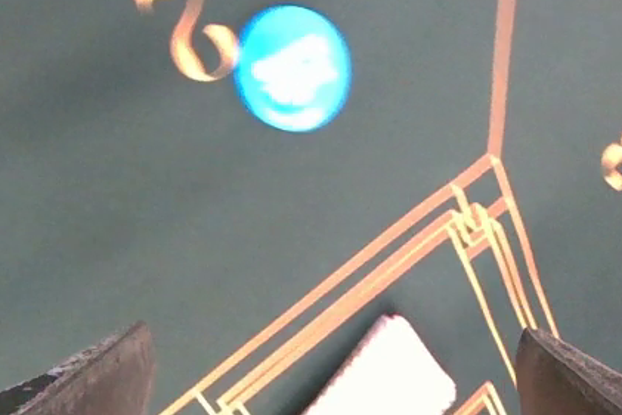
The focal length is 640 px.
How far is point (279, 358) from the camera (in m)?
0.302
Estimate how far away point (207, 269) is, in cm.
27.4
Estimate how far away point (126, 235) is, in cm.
25.4
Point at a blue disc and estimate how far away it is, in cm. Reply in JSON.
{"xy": [290, 76], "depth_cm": 26.8}
